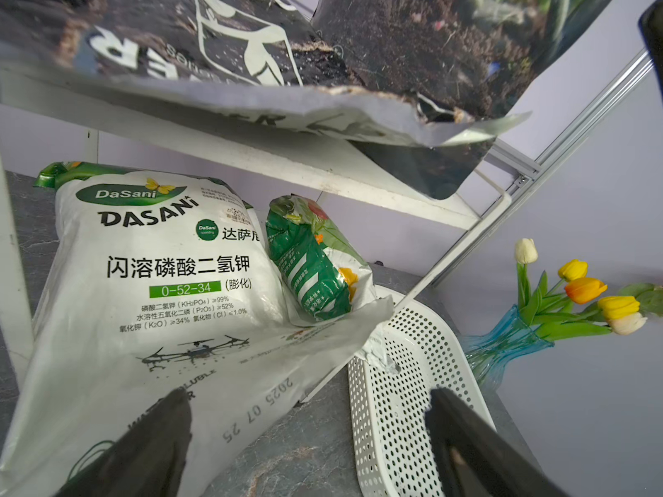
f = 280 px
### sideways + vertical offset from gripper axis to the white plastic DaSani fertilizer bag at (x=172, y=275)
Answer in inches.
4.0 inches left, then 1.0 inches down

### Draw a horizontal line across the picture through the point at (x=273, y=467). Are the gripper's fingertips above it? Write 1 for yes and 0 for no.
1

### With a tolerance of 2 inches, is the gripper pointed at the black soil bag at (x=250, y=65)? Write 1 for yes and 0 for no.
0

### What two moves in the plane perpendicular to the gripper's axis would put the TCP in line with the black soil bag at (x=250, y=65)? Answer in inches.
1.0 inches left, then 3.9 inches up

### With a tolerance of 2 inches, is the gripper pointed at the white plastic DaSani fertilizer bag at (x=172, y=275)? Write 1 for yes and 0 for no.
0

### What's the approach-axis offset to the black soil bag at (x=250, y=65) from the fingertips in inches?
3.2 inches

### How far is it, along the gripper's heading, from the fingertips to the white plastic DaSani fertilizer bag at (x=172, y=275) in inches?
4.6 inches

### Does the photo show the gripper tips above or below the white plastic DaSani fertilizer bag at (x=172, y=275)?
below

